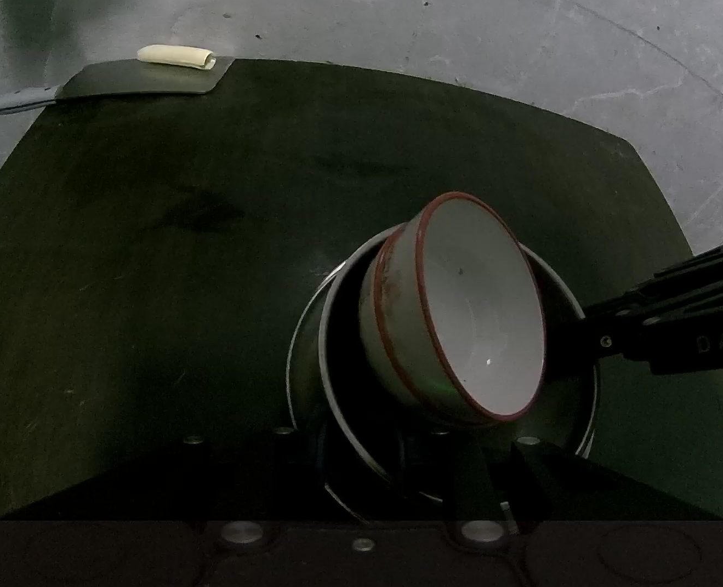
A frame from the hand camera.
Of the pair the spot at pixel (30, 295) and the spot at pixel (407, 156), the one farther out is the spot at pixel (407, 156).
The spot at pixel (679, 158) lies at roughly 47.2 cm from the camera.
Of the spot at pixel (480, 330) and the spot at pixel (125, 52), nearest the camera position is the spot at pixel (480, 330).
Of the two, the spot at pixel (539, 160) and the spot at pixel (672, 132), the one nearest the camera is the spot at pixel (539, 160).
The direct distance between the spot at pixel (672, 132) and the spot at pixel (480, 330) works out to 53.9 cm.
